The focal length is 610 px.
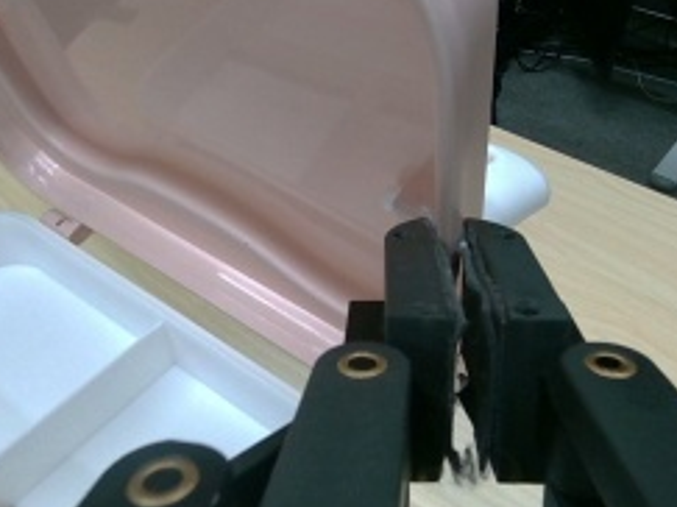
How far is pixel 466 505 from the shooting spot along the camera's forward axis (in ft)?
0.977

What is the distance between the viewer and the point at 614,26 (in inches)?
70.39

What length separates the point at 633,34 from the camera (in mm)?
2002

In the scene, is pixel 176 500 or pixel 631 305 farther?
pixel 631 305

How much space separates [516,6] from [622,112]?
544mm

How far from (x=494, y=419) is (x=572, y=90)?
74.32 inches

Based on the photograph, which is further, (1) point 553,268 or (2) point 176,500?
(1) point 553,268

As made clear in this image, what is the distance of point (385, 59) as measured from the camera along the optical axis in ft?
0.438

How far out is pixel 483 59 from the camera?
0.294 ft

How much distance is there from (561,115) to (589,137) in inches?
4.93

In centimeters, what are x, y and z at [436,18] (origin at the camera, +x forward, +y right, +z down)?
(8.0, 1.3, -3.2)

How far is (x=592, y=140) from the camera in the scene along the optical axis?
1.573 meters

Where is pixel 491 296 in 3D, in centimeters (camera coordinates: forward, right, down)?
(8.2, 2.1, 0.6)

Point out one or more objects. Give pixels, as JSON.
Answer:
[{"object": "lid", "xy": [224, 73]}]

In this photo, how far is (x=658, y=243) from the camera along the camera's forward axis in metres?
0.425

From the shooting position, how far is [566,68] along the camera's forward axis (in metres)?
1.860

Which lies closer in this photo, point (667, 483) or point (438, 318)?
point (667, 483)

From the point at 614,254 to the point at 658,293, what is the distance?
0.042 meters
